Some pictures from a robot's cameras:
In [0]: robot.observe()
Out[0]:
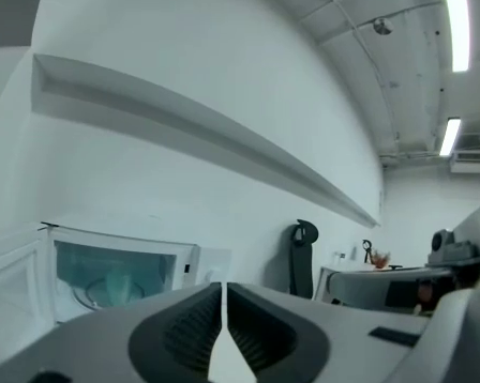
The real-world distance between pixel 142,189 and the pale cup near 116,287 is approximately three hundred fifty-two millimetres.
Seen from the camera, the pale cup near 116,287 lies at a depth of three hundred millimetres.
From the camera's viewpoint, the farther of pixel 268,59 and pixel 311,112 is pixel 311,112.
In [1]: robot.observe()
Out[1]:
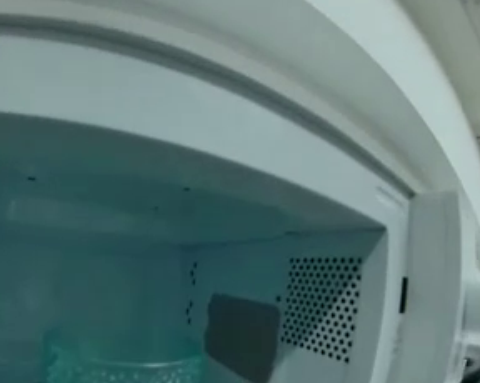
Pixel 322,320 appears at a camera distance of one hundred sixty-one millimetres.
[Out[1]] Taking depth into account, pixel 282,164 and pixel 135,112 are fifty-seven millimetres apart.
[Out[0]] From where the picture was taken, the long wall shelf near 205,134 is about seven hundred eight millimetres away.
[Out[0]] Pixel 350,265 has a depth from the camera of one thousand four hundred forty-two millimetres.
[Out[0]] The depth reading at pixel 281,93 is eight hundred fourteen millimetres.
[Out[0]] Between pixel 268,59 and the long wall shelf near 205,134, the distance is five hundred seventy-nine millimetres.
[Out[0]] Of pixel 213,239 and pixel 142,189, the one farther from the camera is pixel 213,239.
